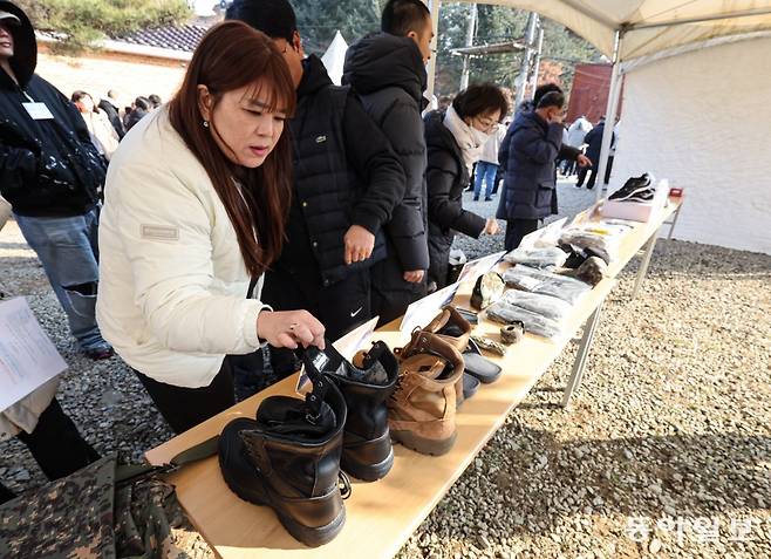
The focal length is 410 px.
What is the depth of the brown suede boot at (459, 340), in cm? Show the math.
Opposite edges: (434, 318), (471, 394)
Actual size: about 25.0 cm
Size in the image = sqrt((471 - 434)^2 + (394 - 318)^2) = 85 px
Distance = focal length * actual size / size in the image = 410 * 25.0 / 85 = 120.6 cm
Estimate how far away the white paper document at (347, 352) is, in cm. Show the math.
Opposite edges: (296, 383), (374, 329)
Actual size: about 23.5 cm
Size in the image = sqrt((374 - 296)^2 + (383 - 329)^2) = 95 px
Distance = focal length * actual size / size in the image = 410 * 23.5 / 95 = 101.4 cm
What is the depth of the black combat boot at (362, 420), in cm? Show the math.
Opposite edges: (374, 342), (373, 481)
Actual size: about 27.6 cm
Size in the image = sqrt((374 - 373)^2 + (481 - 342)^2) = 139 px
Distance = focal length * actual size / size in the image = 410 * 27.6 / 139 = 81.4 cm
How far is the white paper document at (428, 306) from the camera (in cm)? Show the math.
Opposite edges: (400, 324), (456, 291)
Actual size: about 21.2 cm
Size in the image = sqrt((456 - 400)^2 + (324 - 291)^2) = 65 px
Distance = focal length * actual size / size in the image = 410 * 21.2 / 65 = 133.7 cm
